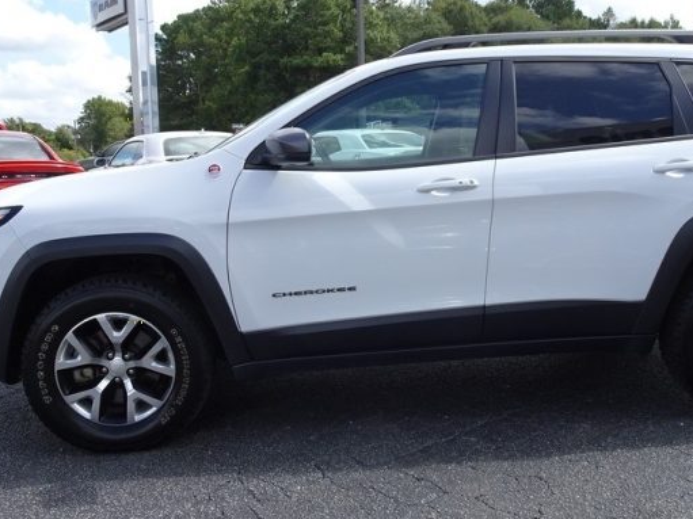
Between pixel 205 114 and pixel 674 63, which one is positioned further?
pixel 205 114

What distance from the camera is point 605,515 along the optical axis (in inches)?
114

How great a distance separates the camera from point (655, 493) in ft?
10.0

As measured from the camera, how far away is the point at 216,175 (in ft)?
12.0

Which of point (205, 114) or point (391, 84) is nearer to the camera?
point (391, 84)

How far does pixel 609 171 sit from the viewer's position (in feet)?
11.8

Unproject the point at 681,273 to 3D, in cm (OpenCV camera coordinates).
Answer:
(158, 6, 367)

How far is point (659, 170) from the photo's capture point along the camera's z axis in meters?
3.63

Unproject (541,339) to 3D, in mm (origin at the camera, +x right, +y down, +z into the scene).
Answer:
(919, 376, 3704)

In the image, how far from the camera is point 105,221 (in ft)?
11.8

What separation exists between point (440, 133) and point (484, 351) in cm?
104

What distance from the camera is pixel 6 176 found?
26.4 feet

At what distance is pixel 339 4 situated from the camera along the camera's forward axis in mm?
52356

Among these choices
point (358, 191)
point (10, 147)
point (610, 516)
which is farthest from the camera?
point (10, 147)

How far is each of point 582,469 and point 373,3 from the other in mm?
57875

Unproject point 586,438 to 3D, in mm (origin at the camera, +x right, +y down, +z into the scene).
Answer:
(1112, 829, 3638)

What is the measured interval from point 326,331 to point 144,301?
81 centimetres

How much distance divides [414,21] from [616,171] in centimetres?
6347

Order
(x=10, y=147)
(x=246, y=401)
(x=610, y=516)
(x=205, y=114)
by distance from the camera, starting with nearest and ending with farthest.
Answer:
(x=610, y=516), (x=246, y=401), (x=10, y=147), (x=205, y=114)

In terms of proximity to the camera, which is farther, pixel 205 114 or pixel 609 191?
pixel 205 114

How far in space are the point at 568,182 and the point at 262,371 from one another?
1.65 m

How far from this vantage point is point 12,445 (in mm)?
3899

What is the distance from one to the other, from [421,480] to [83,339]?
5.37ft
